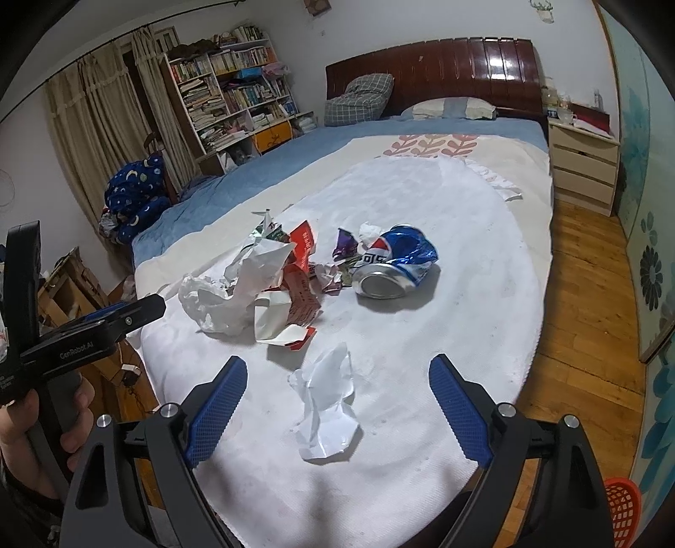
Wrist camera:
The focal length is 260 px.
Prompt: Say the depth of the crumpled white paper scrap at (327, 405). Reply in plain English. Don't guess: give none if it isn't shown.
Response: 8.0 inches from the camera.

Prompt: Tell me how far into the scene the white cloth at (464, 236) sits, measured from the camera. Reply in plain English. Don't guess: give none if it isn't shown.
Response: Maybe 12.8 inches.

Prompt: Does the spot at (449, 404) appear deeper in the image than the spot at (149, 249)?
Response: No.

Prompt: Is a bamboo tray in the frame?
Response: No.

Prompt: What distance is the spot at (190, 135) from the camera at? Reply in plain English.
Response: The depth is 67.5 inches.

